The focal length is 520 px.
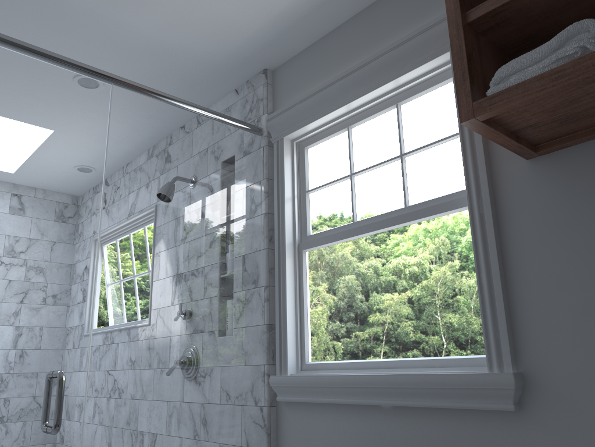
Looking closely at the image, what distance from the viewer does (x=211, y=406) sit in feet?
15.3

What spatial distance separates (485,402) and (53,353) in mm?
5236

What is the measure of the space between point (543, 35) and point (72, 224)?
6205mm

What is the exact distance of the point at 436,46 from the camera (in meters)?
1.74

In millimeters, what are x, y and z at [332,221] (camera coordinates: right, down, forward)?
(1053, -61, 15441)

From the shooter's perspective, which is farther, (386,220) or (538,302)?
(386,220)

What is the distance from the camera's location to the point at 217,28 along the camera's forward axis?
218 cm

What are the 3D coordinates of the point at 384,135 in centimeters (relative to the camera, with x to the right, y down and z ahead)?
(65, -65, 384)

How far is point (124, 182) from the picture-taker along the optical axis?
647 centimetres

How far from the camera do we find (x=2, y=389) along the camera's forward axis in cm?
500

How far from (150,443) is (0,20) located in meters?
3.66

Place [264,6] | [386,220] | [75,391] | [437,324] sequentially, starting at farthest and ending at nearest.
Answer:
[437,324]
[75,391]
[264,6]
[386,220]

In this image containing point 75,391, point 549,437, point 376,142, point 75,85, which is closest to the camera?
point 549,437

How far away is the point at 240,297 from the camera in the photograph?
5.41 meters

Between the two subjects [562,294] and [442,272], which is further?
[442,272]

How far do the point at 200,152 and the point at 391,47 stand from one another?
192 inches

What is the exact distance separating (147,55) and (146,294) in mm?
3857

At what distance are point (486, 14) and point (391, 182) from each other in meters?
14.4

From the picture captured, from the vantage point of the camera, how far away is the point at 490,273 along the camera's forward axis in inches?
58.1

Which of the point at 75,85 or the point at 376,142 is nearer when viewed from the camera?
the point at 376,142

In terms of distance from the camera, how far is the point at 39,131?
6118 millimetres

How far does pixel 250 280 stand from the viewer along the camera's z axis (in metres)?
5.56

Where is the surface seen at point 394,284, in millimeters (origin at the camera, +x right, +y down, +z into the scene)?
(2670, 1666, 14138)
